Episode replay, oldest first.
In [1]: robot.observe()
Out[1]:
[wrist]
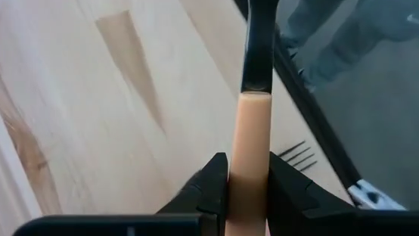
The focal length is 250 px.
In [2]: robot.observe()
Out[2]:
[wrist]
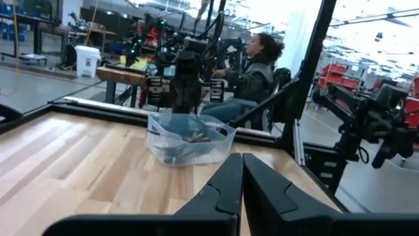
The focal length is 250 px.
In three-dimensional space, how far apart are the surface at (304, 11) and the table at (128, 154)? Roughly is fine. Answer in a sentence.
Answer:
That's roughly 501 centimeters.
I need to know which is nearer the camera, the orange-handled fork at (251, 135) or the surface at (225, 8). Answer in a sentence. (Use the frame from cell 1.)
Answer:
It's the orange-handled fork at (251, 135).
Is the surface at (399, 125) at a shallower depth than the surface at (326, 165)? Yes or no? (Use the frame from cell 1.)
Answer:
No.
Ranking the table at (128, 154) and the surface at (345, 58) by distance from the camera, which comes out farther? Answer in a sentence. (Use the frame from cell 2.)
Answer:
I'd go with the surface at (345, 58).
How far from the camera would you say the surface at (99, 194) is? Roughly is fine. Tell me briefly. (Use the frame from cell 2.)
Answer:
Approximately 41 centimeters.
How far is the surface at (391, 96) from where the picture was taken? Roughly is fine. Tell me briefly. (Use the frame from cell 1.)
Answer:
Somewhere near 126 centimeters.
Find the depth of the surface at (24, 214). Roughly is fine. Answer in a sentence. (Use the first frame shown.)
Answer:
I'd estimate 18 centimeters.
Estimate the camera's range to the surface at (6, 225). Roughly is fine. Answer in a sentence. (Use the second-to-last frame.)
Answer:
That's 18 centimeters.
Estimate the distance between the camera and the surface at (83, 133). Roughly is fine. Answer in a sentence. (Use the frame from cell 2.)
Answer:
That's 62 centimeters.
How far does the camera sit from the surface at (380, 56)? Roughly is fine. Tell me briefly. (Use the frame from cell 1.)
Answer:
Roughly 131 centimeters.
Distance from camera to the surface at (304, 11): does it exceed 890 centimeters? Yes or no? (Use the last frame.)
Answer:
No.
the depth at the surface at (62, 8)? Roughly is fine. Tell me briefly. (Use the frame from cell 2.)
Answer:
Close to 493 centimeters.
